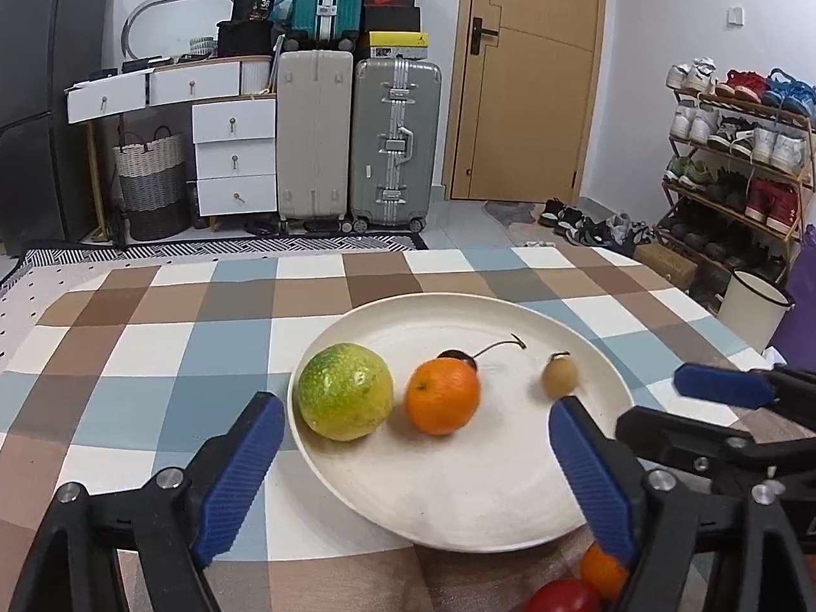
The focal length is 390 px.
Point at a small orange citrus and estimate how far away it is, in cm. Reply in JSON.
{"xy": [443, 396], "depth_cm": 19.1}
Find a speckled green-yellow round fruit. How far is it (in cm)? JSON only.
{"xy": [345, 391], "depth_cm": 17.3}
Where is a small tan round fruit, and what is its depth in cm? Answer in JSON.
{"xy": [560, 377], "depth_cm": 22.7}
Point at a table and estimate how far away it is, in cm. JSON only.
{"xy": [172, 337], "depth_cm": 25.8}
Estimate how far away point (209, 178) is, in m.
1.428
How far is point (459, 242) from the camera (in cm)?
168.4
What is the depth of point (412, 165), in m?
1.573
